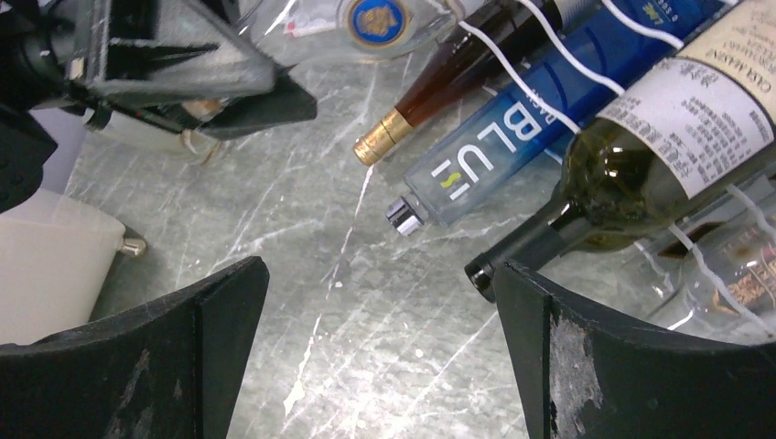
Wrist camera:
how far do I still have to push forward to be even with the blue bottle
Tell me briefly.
161 mm along the approach axis.
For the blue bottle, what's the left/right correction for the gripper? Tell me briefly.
Around 62 mm to the right.
